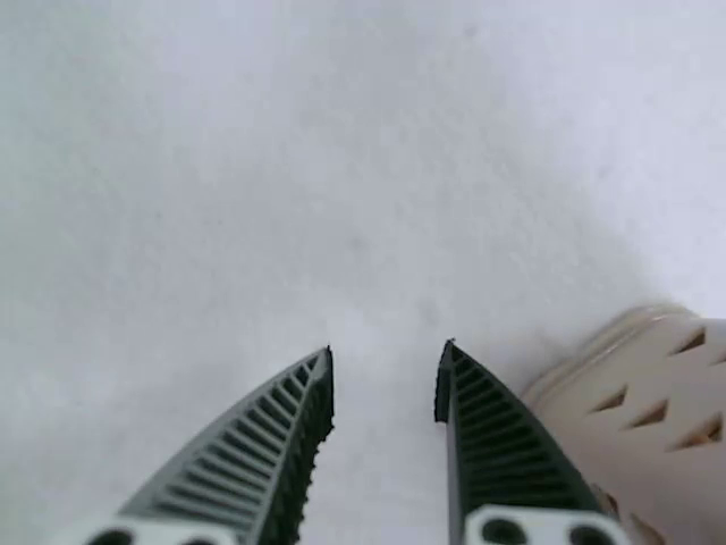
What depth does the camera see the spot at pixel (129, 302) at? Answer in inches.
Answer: approximately 6.7 in
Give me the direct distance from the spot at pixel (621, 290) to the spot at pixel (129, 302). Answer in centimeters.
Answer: approximately 16.5 cm
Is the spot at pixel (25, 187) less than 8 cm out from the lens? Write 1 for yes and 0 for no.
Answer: 0
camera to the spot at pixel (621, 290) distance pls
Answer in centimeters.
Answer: approximately 17.5 cm
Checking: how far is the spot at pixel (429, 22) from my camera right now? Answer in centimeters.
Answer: approximately 16.8 cm
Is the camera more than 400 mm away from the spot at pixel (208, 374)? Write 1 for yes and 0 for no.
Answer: 0
